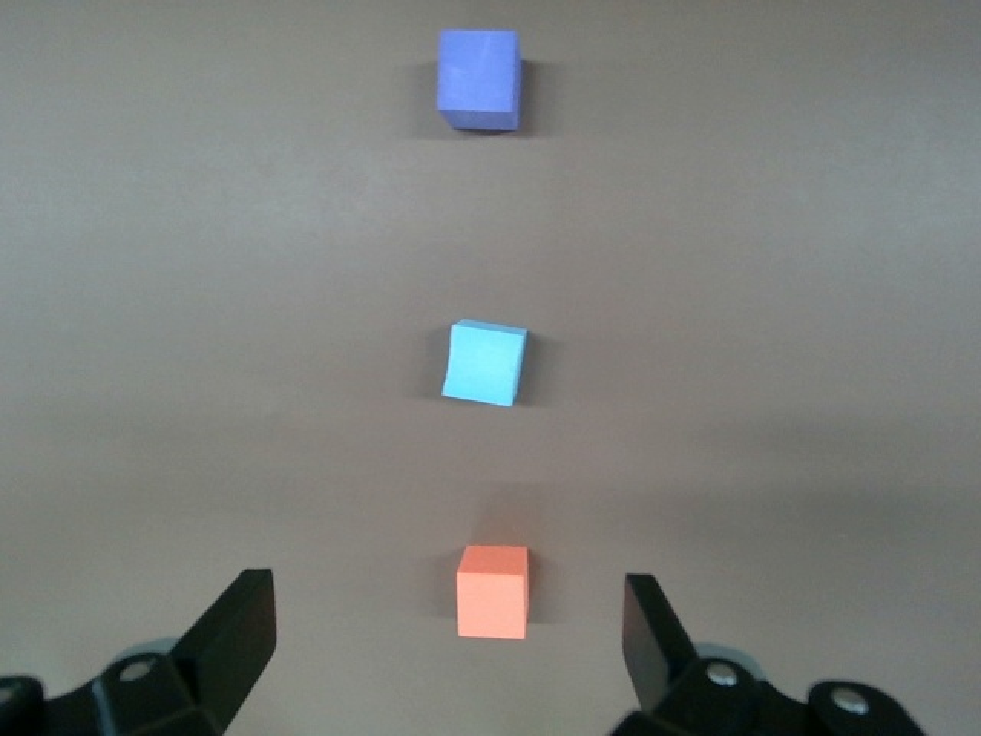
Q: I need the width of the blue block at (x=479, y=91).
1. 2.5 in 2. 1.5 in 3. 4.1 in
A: 1
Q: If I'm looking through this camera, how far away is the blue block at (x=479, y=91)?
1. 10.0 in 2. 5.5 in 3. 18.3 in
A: 3
